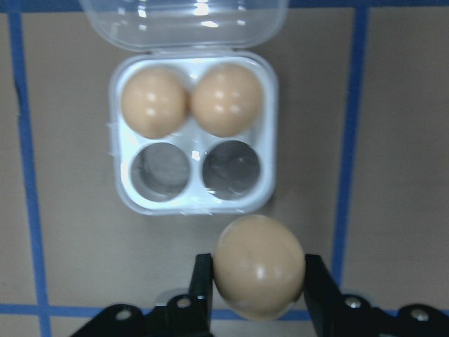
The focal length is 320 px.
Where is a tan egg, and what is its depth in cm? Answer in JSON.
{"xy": [260, 265], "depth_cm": 12.9}
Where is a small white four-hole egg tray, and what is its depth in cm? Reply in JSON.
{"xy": [196, 137], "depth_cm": 20.8}
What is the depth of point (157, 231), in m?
0.255
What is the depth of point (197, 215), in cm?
25.2
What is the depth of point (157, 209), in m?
0.217
